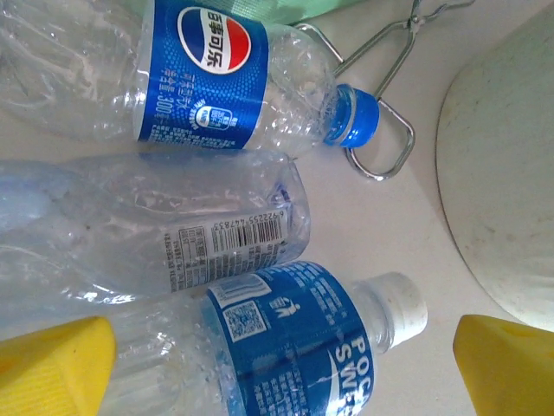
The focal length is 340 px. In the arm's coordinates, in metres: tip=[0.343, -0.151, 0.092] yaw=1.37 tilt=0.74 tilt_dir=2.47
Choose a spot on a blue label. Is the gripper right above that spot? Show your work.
Blue label: at (303, 347)
Spot straight below the gripper: (265, 327)
Gap right in the image ≈ 0.012 m
Gap up in the image ≈ -0.006 m
Image right, in the arm's axes = (cos(yaw), sin(yaw)) = (cos(1.37), sin(1.37)) = (0.199, 0.980)
Image up, in the arm's axes = (-sin(yaw), cos(yaw)) = (-0.980, 0.199)
Move = gap right × image right + gap up × image up = 0.012 × (0.199, 0.980) + (-0.006) × (-0.980, 0.199) = (0.008, 0.011) m
Goal = tip + move = (0.343, -0.151) + (0.008, 0.011) = (0.351, -0.140) m
Length of the move = √(0.008² + 0.011²) = 0.014 m
Lined up (within 0.02 m)? 0.014 < 0.02, so yes
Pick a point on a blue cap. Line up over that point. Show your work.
Blue cap: at (358, 117)
Spot straight below the gripper: (265, 327)
Gap right in the image ≈ 0.056 m
Gap up in the image ≈ 0.091 m
Image right, in the arm's axes = (cos(yaw), sin(yaw)) = (cos(1.37), sin(1.37)) = (0.199, 0.980)
Image up, in the arm's axes = (-sin(yaw), cos(yaw)) = (-0.980, 0.199)
Move = gap right × image right + gap up × image up = 0.056 × (0.199, 0.980) + 0.091 × (-0.980, 0.199) = (-0.078, 0.073) m
Goal = tip + move = (0.343, -0.151) + (-0.078, 0.073) = (0.265, -0.078) m
Length of the move = √((-0.078)² + 0.073²) = 0.107 m
Lined up already (within 0.02 m)? 0.107 ≥ 0.02, so no
